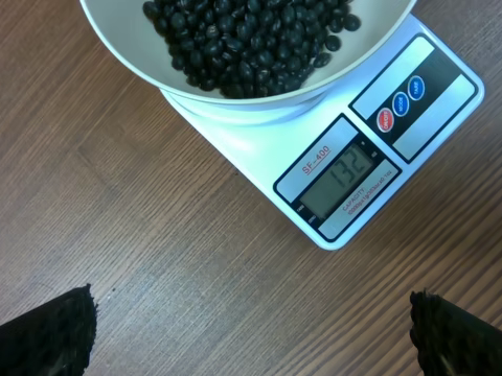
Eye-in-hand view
Operator: To get to the bean-filled white bowl at (x=129, y=36) in this view, which way must the scale at (x=328, y=160) slide, left or right?
Robot: left
Operator: Quick one: in the image, is the scale at (x=328, y=160) down or up from the bean-filled white bowl at (x=129, y=36)?
Robot: down
Operator: Is the display narrow enough for gripper fingers that max out at 46 millimeters? (yes/no)
Robot: yes
Operator: The bean-filled white bowl at (x=129, y=36) is fixed in place; which horizontal direction should the display be shifted to reach it?
Robot: left
Operator: Down or up: in the picture, where is the display compared with the bean-filled white bowl at (x=129, y=36)?
Robot: down
